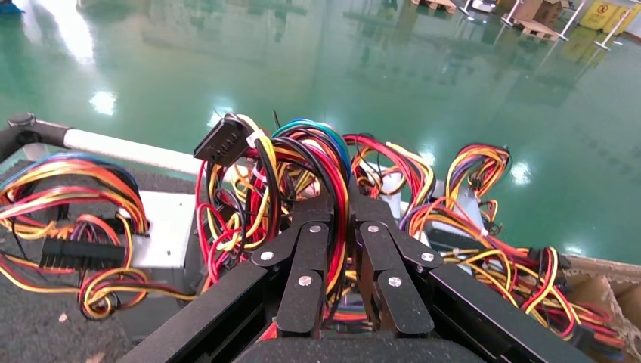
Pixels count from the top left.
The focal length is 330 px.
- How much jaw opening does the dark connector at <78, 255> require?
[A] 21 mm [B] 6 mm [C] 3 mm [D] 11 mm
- [A] 21 mm
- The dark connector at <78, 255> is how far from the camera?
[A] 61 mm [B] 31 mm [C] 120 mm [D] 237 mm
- [D] 237 mm
